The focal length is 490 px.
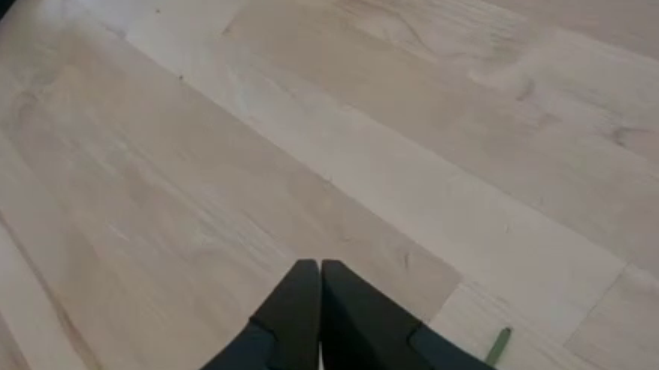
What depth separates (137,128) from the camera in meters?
0.372

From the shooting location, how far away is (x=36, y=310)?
0.343 m

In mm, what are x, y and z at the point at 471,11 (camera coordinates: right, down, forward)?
(84, -104, 302)

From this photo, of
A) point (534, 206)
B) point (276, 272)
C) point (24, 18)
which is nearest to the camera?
point (534, 206)

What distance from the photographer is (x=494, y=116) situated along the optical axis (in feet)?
0.899

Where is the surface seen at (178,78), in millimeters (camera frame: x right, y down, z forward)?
(-119, -84, 374)

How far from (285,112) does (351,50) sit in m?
0.059

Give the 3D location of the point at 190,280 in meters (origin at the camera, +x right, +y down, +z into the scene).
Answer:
(-0.090, 0.061, 0.304)

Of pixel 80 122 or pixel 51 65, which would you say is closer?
pixel 80 122

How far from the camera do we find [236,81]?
1.148ft

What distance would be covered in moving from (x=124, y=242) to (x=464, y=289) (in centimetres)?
23.1

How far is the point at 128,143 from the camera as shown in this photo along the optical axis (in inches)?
14.53

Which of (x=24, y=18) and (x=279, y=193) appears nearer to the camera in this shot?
(x=279, y=193)

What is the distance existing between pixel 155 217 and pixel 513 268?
0.230 m

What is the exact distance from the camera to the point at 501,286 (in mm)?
243

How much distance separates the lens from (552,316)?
0.231 m

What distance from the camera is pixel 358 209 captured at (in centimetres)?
28.2

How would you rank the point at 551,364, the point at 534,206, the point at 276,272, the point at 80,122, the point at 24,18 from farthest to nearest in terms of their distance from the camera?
1. the point at 24,18
2. the point at 80,122
3. the point at 276,272
4. the point at 534,206
5. the point at 551,364

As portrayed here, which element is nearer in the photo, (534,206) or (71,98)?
(534,206)

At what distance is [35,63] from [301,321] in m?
0.503

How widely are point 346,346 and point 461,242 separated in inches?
7.38

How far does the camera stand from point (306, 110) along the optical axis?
0.319m

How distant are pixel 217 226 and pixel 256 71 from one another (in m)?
0.116
